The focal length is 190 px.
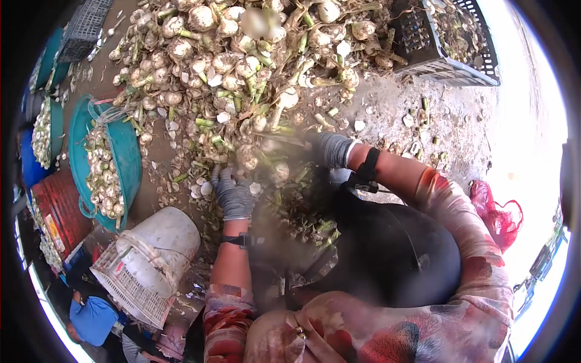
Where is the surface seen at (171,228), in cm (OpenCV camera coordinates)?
(-40.2, 14.7, 51.4)

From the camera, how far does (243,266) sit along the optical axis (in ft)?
1.140

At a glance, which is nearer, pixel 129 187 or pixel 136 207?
pixel 129 187

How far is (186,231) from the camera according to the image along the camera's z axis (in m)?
0.557

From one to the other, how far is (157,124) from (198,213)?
0.344m

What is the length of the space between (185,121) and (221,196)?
0.283 metres

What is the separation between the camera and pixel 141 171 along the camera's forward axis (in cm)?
53.3

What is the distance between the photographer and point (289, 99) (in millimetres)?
392

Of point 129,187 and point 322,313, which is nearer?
point 322,313

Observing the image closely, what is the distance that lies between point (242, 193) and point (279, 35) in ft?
1.124

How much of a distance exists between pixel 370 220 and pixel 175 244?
1.805 feet

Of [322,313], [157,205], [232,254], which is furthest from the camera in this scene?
[157,205]

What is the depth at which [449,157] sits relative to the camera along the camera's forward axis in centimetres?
49.0

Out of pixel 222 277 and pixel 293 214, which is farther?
pixel 293 214

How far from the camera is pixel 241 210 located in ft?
1.256

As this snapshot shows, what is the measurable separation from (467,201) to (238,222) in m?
0.446

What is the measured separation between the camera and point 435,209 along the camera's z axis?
0.237m

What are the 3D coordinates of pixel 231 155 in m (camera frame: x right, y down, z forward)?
(-0.155, -0.077, 0.456)

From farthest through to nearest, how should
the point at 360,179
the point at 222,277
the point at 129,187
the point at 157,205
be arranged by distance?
the point at 157,205
the point at 129,187
the point at 360,179
the point at 222,277

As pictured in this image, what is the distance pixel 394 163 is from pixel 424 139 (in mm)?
313

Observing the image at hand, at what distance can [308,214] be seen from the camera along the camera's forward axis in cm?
54.7

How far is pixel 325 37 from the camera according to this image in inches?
10.76

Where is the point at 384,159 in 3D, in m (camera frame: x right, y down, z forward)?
(0.172, -0.048, 0.313)
